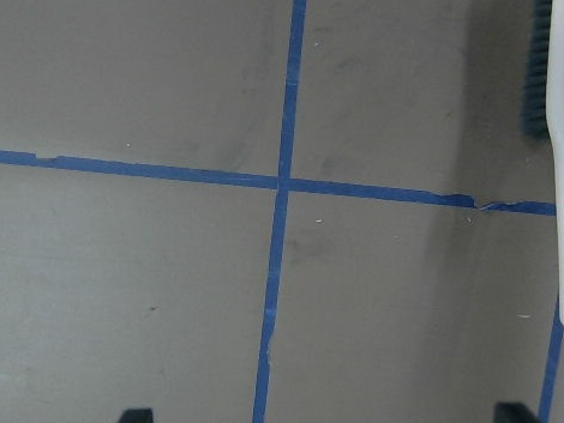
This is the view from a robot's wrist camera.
camera depth of the point at (316, 322) (meters): 0.451
d(the point at (228, 124), the point at (231, 164)) (meters): 0.032
3D dist the point at (106, 373) to the point at (347, 306) (meters): 0.203
estimated depth of the point at (231, 164) (meters): 0.434
the point at (347, 306) range from camera (meters): 0.451
